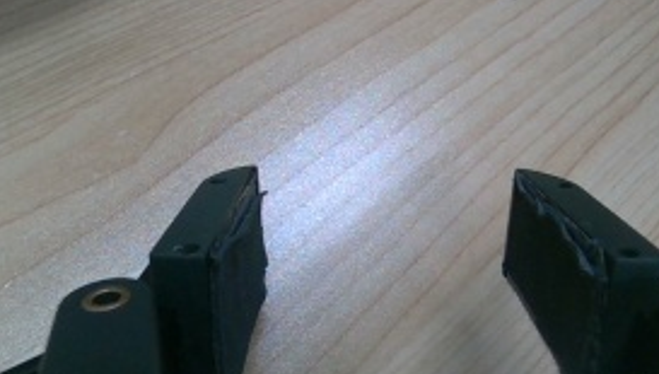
How much distance lies between the point at (90, 264) and the point at (187, 341), point to point (inches)? Format: JSON
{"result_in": 1.8}
From where this photo was taken, how far away is the point at (90, 264) (inches)? Format: JSON
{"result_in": 4.3}
Which is farther from the spot the photo was taken from, the point at (310, 326) or the point at (187, 341)? Format: JSON
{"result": "point at (310, 326)"}
What's the z-distance of the point at (44, 143) from the camera (inches)? Format: JSON
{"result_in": 4.7}
The point at (223, 208) from the point at (645, 44), distance (inches)? Format: JSON
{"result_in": 5.9}
I need to know: is the point at (645, 44) over 3.5 in from the camera? Format: JSON
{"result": true}
If you stretched a string from the point at (377, 285) straight to the point at (44, 143), how long would it be (inches)? Format: JSON
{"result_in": 3.2}
Depth to the point at (377, 285), please. [inches] Format: JSON
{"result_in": 4.5}
